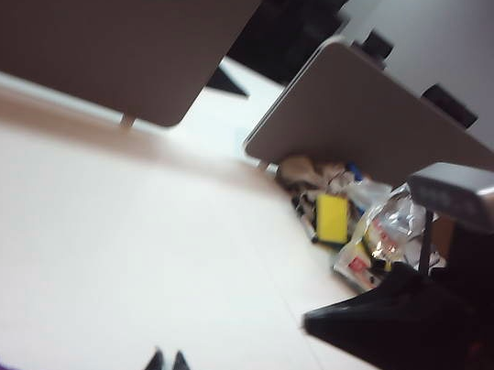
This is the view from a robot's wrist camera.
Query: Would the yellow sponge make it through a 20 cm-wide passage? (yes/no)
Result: yes
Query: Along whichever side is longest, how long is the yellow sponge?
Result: ~10.8 cm
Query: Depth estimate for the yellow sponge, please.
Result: ~95.5 cm
